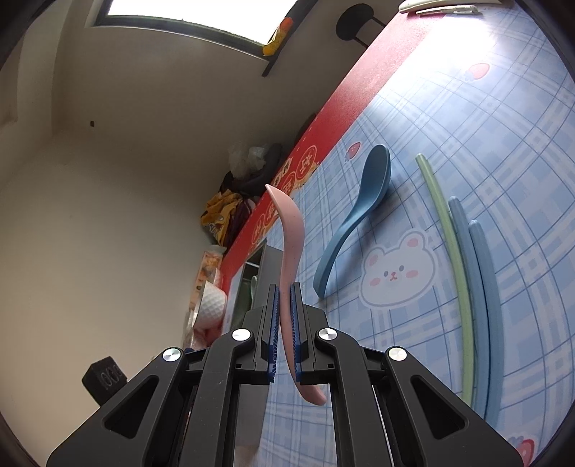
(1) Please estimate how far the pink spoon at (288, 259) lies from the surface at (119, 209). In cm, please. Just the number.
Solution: 122.3
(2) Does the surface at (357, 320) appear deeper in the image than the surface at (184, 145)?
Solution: nope
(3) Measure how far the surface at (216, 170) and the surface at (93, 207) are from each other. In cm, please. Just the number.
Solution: 82.4
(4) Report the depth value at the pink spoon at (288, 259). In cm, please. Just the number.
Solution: 12.5
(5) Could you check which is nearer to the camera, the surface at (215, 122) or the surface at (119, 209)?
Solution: surface at (119, 209)
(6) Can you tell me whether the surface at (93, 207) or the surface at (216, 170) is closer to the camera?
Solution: surface at (93, 207)
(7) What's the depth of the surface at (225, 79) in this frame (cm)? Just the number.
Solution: 93.5
